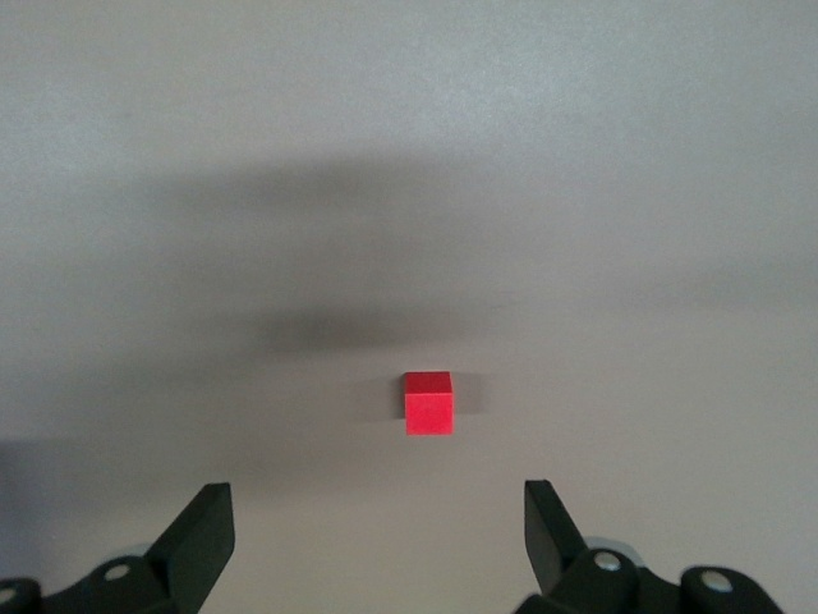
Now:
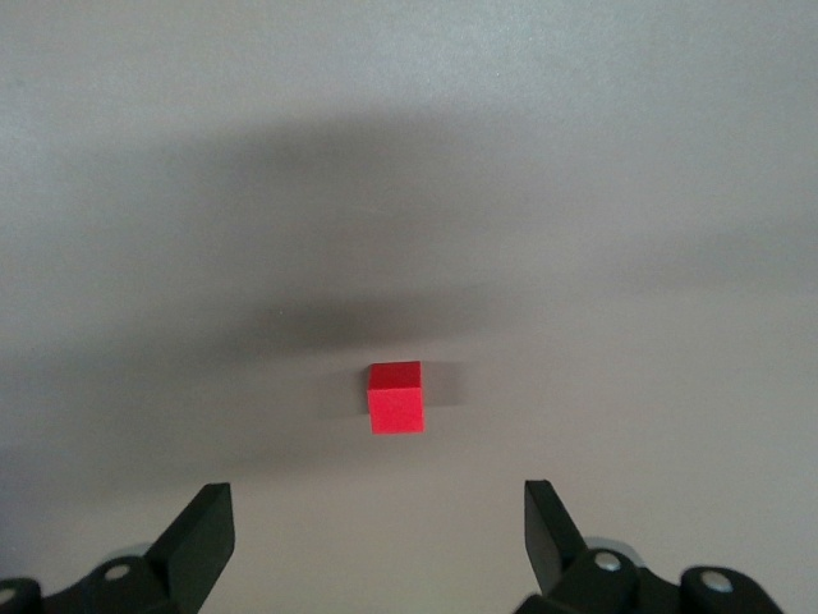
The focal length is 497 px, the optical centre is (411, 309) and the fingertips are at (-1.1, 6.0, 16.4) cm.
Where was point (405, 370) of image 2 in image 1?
[437, 378]
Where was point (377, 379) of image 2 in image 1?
[412, 385]
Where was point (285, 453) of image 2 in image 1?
[317, 454]
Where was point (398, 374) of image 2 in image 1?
[430, 381]
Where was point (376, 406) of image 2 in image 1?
[411, 409]
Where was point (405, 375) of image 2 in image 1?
[437, 382]
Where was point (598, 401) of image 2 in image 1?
[610, 411]
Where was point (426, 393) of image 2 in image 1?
[455, 399]
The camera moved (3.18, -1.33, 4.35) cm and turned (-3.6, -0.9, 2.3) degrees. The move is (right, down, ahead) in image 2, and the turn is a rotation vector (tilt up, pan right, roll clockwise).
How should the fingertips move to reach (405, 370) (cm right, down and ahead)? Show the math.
Match in image 1: (437, 378)
Lens distortion: small
With the camera's turn undone = (437, 378) rotated by (3.6, 0.9, -2.3) degrees = (447, 345)
Parallax in x = 447 - 405 = 42 px
Pixels from centre = 447 - 411 = 36 px
Depth = (focal length * move right - pixels from centre * move ahead) / parallax = (497 * 3.18 - 36 * 4.35) / 42 = (1580.46 - 156.6) / 42 = 1423.86 / 42 = 33.9 cm
Right of the camera = (x - centre x) * depth / focal length = (405 - 411) * 33.9 / 497 = -0.4 cm
Down from the camera = (y - centre y) * depth / focal length = (370 - 309) * 33.9 / 497 = 4.2 cm
From the fingertips = (right, down, depth) - fingertips = (-0.4, 4.2, 33.9) - (-1.1, 6.0, 16.4) = (0.7, -1.8, 17.5) cm
Would the fingertips close on that exact spot? no
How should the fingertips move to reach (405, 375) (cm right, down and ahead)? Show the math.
Match in image 1: (437, 382)
Lens distortion: small
With the camera's turn undone = (437, 382) rotated by (3.6, 0.9, -2.3) degrees = (447, 349)
Parallax in x = 447 - 405 = 42 px
Pixels from centre = 447 - 411 = 36 px
Depth = (focal length * move right - pixels from centre * move ahead) / parallax = (497 * 3.18 - 36 * 4.35) / 42 = (1580.46 - 156.6) / 42 = 1423.86 / 42 = 33.9 cm
Right of the camera = (x - centre x) * depth / focal length = (405 - 411) * 33.9 / 497 = -0.4 cm
Down from the camera = (y - centre y) * depth / focal length = (375 - 309) * 33.9 / 497 = 4.5 cm
From the fingertips = (right, down, depth) - fingertips = (-0.4, 4.5, 33.9) - (-1.1, 6.0, 16.4) = (0.7, -1.5, 17.5) cm
Would the fingertips close on that exact spot? no
